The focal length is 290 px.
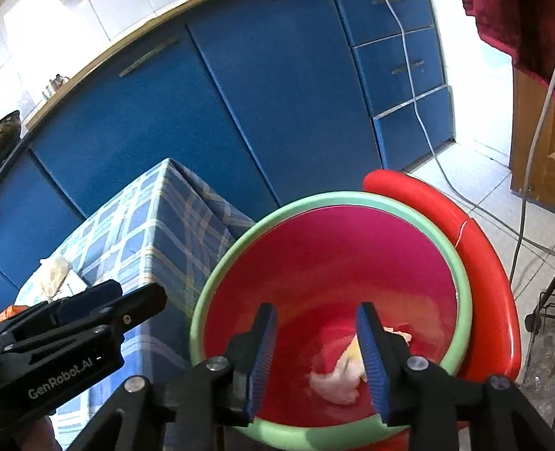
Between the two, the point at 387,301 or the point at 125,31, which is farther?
the point at 125,31

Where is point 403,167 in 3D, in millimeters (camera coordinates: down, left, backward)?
(-218, -450, -942)

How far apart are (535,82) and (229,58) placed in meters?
0.750

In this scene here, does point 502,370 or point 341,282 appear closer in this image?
point 502,370

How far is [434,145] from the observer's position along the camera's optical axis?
943 millimetres

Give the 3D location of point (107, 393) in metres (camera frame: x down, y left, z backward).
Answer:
(0.123, 0.135, -0.159)

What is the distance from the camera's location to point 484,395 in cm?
5.4

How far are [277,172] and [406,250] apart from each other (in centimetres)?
55.9

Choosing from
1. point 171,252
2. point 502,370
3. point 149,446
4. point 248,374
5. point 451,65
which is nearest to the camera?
point 149,446

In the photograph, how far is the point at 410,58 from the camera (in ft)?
2.377

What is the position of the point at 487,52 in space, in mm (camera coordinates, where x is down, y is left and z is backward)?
(-566, -633, -583)

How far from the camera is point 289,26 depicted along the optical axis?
0.571 metres

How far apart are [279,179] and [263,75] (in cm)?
29.5

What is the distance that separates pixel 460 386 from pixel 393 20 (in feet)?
3.027

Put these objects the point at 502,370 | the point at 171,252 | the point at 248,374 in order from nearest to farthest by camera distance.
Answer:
1. the point at 248,374
2. the point at 502,370
3. the point at 171,252

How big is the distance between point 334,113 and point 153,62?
503 mm

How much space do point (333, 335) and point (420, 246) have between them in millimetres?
236

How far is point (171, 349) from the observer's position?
0.201 metres

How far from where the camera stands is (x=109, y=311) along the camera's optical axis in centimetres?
12.1

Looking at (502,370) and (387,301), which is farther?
(387,301)

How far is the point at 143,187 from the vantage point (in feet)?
1.285

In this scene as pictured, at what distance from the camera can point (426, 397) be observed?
56mm

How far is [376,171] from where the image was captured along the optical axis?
0.314 meters
